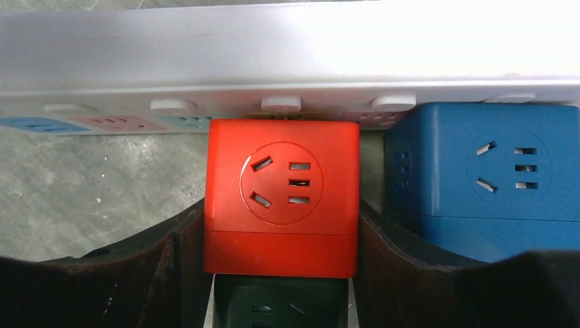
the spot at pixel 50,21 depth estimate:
100 mm.
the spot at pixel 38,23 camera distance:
100 mm.
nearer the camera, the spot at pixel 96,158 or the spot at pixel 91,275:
The spot at pixel 91,275.
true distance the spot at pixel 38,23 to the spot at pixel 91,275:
97 mm.
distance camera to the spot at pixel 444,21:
94 mm.
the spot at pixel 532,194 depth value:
104 mm.
